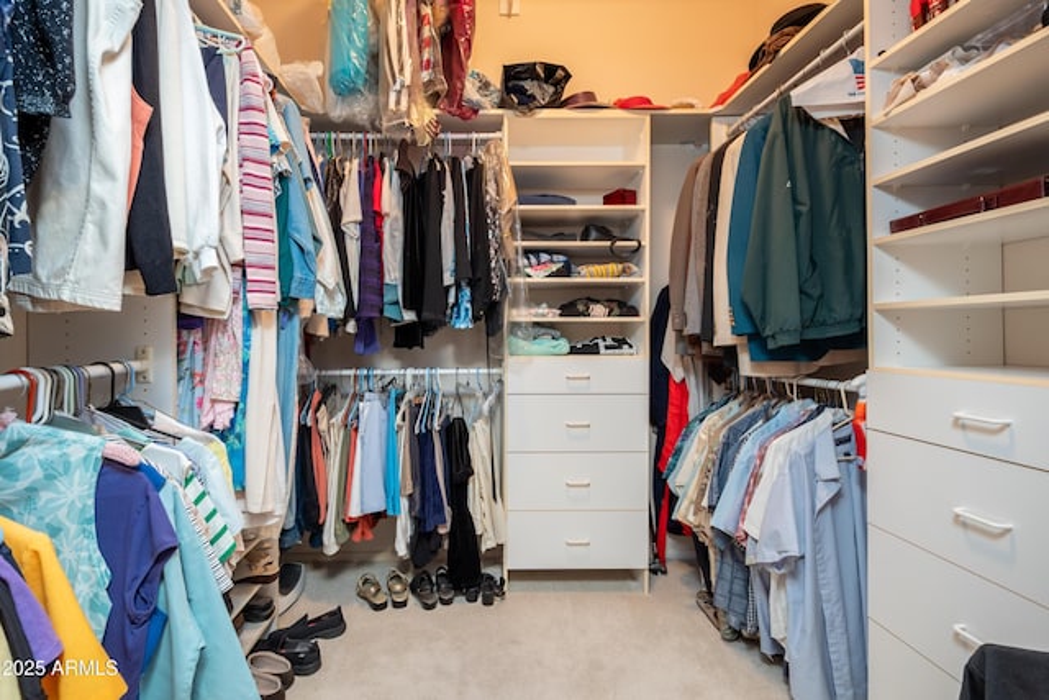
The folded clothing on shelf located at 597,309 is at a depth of 268 centimeters.
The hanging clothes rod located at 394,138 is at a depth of 249 centimeters.
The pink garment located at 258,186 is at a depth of 179 centimeters.
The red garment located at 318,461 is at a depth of 251 centimeters.
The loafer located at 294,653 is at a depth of 211 centimeters.
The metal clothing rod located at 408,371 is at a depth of 271 centimeters.
